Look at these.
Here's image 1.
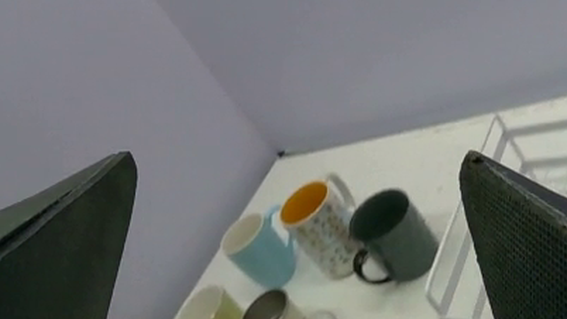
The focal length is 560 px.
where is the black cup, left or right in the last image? right
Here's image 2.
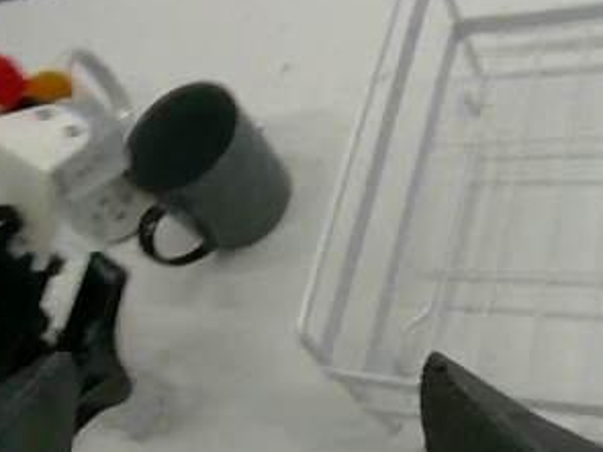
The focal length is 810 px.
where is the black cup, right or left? left
